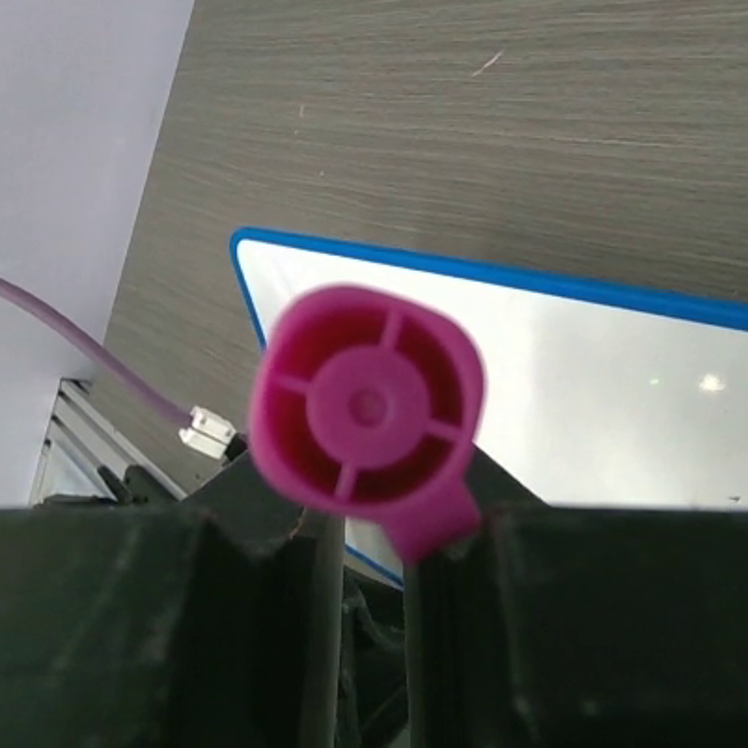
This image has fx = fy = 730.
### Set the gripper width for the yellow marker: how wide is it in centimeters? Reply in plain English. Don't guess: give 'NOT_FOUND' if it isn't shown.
NOT_FOUND

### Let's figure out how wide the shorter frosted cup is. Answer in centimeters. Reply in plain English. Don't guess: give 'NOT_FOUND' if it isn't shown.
NOT_FOUND

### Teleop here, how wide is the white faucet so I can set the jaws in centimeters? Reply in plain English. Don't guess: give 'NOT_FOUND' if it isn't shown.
NOT_FOUND

